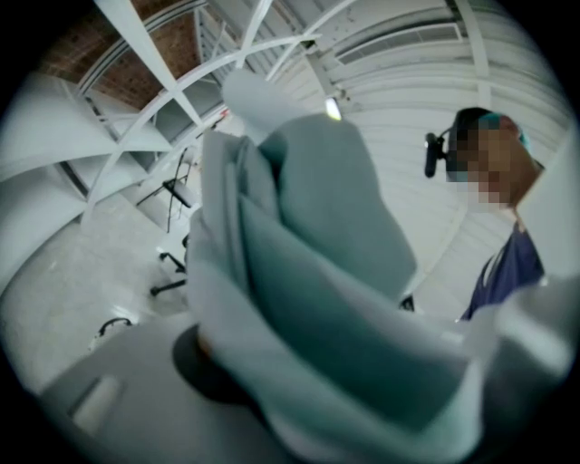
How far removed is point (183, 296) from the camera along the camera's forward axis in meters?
0.863

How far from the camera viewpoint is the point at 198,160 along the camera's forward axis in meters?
3.500

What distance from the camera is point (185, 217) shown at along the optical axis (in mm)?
1643

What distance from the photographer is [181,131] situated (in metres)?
1.073

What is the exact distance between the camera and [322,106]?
5.923 ft

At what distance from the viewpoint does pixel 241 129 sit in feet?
13.003

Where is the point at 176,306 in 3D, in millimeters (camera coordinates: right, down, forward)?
(-834, 550, 742)

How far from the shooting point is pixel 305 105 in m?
2.085

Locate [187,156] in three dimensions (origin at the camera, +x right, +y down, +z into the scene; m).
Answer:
(-1.042, -0.752, 1.072)

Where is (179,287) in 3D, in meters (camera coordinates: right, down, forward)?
(-0.913, 0.465, 0.892)

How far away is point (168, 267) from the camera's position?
90.4cm

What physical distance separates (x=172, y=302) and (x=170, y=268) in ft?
1.052

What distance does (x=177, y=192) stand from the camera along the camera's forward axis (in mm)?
1077
